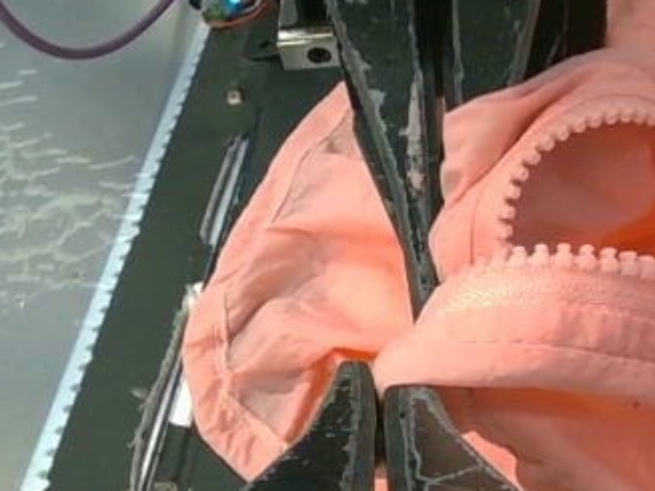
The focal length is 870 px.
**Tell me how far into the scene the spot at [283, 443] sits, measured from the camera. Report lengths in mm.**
353 mm.

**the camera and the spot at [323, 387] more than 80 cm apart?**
No.

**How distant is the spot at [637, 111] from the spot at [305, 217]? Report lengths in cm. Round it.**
26 cm.

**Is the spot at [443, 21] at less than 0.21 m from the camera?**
Yes.

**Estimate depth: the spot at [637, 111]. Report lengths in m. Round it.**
0.16 m.

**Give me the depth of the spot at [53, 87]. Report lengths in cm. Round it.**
58 cm.

